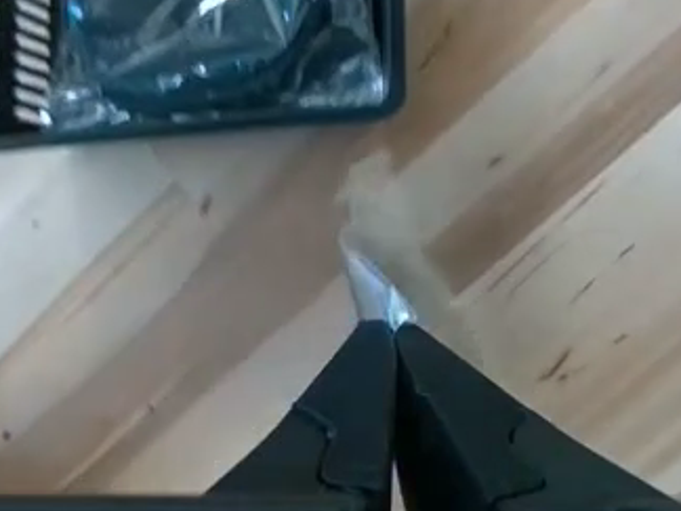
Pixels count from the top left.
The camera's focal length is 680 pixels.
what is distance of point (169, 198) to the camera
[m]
Approximately 0.256 m.
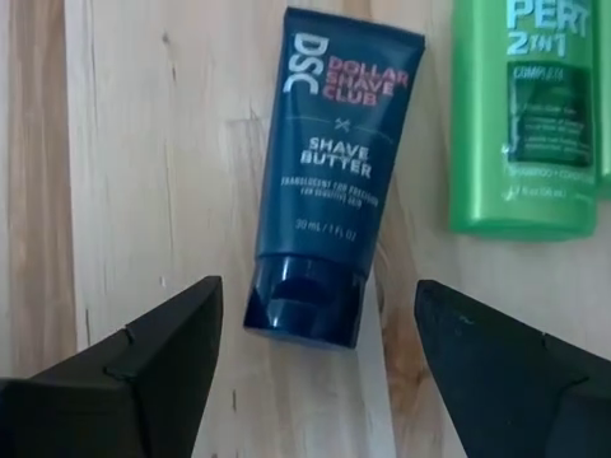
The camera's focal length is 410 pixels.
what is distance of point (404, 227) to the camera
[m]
Approximately 0.130 m.
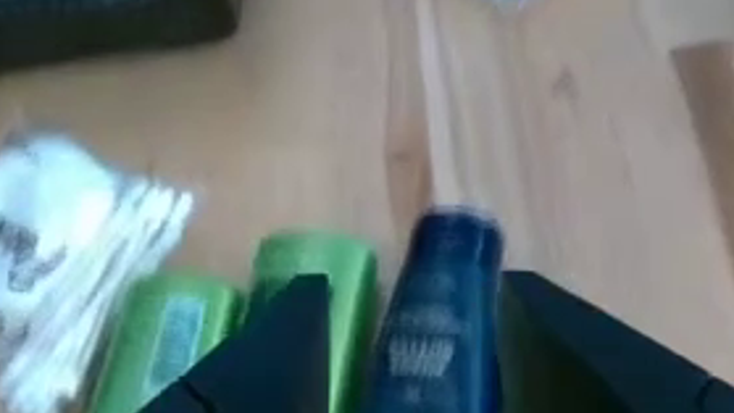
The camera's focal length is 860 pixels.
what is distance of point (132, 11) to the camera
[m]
Approximately 0.316 m.
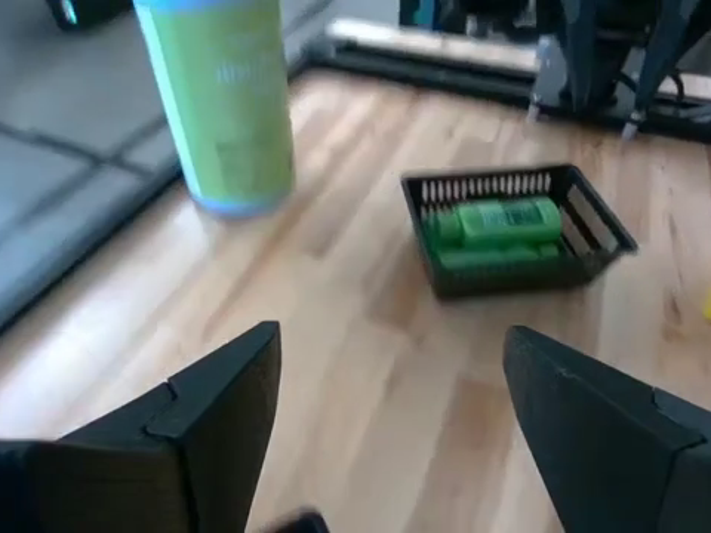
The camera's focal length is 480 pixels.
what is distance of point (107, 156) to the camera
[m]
Approximately 2.198 m.
